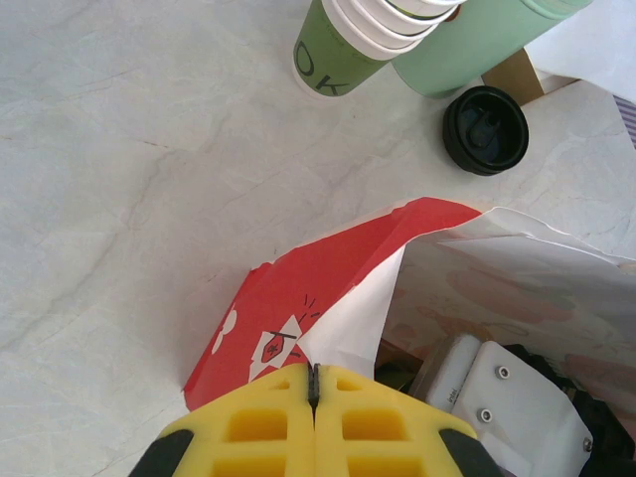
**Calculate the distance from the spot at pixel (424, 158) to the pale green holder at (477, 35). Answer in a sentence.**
The distance of the spot at pixel (424, 158) from the pale green holder at (477, 35) is about 4.7 inches.

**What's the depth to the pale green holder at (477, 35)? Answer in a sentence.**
The z-distance from the camera to the pale green holder at (477, 35) is 12.7 inches.

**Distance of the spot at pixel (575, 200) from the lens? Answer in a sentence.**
The estimated depth of the spot at pixel (575, 200) from the camera is 18.9 inches.

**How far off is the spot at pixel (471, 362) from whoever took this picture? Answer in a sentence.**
The camera is separated from the spot at pixel (471, 362) by 6.5 inches.

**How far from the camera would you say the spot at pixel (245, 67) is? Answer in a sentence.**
The depth of the spot at pixel (245, 67) is 13.3 inches.

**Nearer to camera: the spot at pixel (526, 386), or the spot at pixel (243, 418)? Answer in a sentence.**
Of the spot at pixel (526, 386) and the spot at pixel (243, 418), the lower depth value goes to the spot at pixel (243, 418).

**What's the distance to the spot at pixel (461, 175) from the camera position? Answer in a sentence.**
By my estimate, the spot at pixel (461, 175) is 16.4 inches from the camera.

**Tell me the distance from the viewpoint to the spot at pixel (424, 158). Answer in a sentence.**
From the lens, the spot at pixel (424, 158) is about 15.8 inches away.

